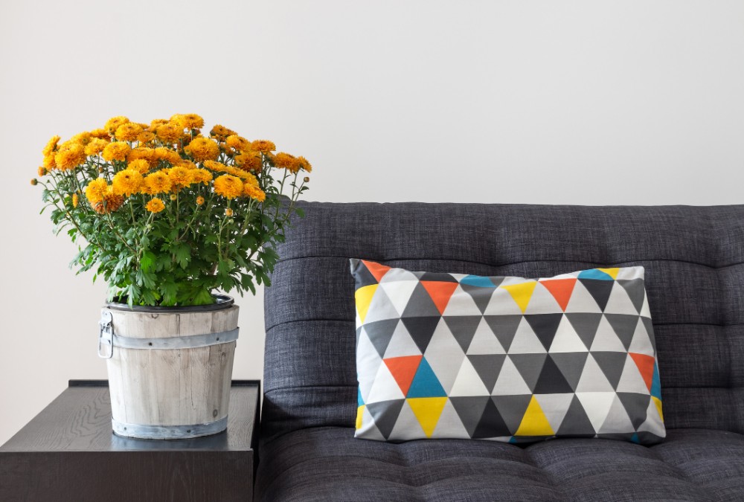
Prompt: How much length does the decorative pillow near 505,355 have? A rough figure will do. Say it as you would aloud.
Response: fifty-two centimetres

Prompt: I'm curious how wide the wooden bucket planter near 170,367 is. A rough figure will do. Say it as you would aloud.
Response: twenty-two centimetres

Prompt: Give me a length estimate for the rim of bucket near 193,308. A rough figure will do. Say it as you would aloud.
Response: twenty centimetres

